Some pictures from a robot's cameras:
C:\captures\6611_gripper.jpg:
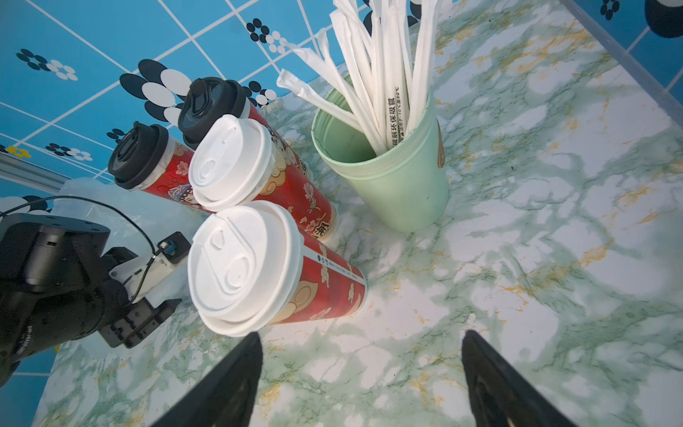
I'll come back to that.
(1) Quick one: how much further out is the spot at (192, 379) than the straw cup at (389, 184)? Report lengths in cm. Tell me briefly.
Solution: Something like 13.5 centimetres.
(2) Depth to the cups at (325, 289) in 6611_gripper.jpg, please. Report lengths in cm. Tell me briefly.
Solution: Close to 18.9 centimetres.
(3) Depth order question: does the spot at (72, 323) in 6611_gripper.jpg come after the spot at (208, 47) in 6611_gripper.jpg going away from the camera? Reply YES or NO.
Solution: NO
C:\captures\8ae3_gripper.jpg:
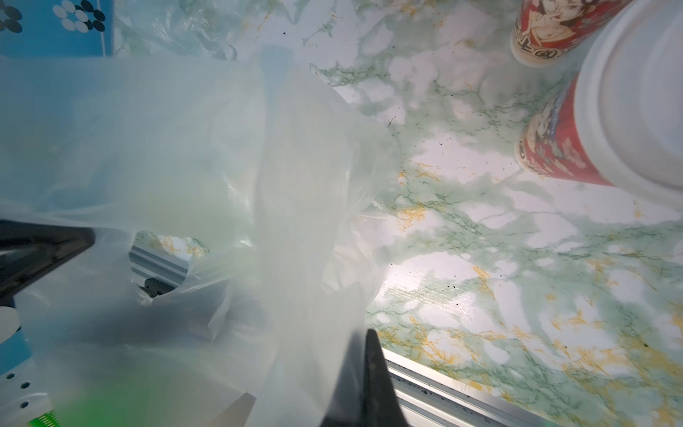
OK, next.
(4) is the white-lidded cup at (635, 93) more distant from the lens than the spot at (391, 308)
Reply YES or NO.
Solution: NO
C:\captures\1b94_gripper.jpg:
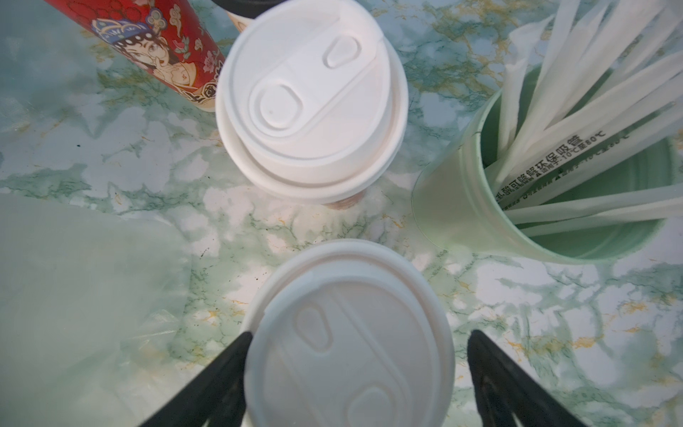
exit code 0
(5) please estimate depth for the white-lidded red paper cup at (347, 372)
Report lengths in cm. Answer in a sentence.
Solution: I'd say 8.4 centimetres.
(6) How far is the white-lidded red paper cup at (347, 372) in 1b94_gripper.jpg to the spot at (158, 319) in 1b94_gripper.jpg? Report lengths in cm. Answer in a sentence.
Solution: It's about 26.8 centimetres.
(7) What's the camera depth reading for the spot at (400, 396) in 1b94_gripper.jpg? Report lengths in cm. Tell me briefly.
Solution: 8.4 centimetres.
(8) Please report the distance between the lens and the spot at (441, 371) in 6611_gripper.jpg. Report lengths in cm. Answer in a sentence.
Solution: I'd estimate 23.6 centimetres.
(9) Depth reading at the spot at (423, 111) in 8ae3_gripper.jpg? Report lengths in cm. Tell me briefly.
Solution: 27.8 centimetres.
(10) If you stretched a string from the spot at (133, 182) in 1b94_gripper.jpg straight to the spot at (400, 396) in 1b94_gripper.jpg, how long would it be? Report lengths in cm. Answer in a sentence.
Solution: That's roughly 33.5 centimetres.
